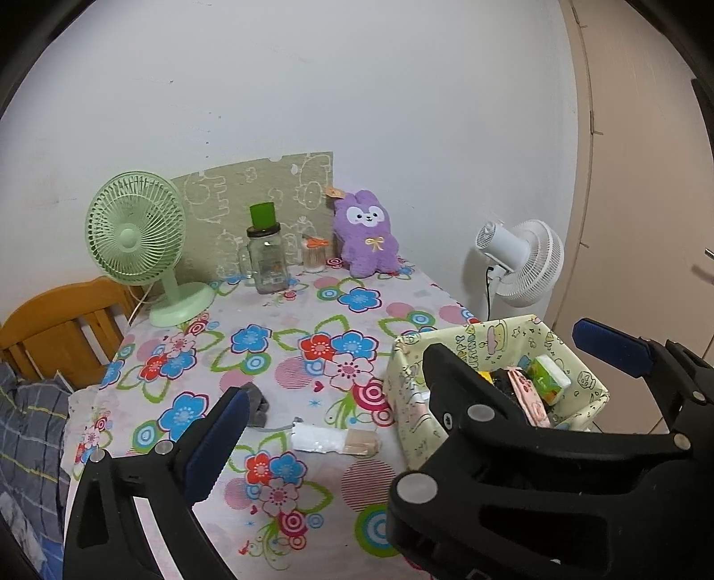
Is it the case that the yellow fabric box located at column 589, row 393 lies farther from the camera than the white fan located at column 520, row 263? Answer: no
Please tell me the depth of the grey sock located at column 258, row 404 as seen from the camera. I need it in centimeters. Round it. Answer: 29 cm
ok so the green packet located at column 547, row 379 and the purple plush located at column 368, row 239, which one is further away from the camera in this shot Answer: the purple plush
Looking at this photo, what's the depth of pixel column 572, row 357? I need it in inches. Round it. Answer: 9 in
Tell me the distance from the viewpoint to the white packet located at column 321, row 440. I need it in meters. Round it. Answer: 0.27 m
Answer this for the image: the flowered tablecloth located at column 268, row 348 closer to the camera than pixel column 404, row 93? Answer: yes
